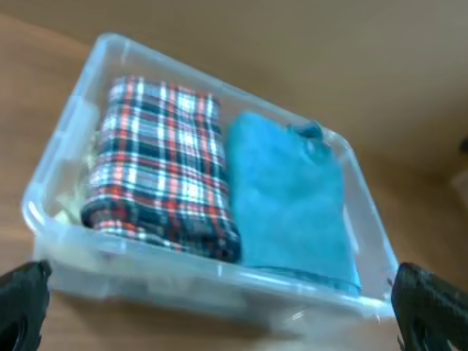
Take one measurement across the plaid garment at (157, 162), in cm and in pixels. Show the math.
Real span ≈ 13.9 cm
Edges: (95, 148), (226, 179)
Apparent span = √((226 − 95)² + (179 − 148)²) = 135 px
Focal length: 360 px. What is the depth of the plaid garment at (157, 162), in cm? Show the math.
Depth = focal length × real span / apparent span = 360 × 13.9 / 135 = 37.1 cm
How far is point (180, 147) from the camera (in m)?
0.381
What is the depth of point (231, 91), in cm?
49.2
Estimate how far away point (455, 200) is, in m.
0.976
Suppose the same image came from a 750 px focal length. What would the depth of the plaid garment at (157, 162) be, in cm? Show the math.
Depth = focal length × real span / apparent span = 750 × 13.9 / 135 = 77.2 cm
